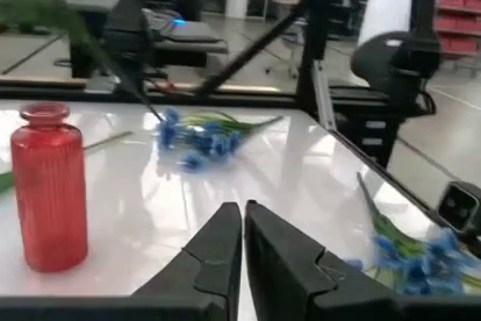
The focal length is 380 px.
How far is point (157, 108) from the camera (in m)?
0.72
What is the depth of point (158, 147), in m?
0.56
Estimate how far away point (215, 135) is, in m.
0.53
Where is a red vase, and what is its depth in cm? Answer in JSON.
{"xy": [50, 188], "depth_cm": 27.7}
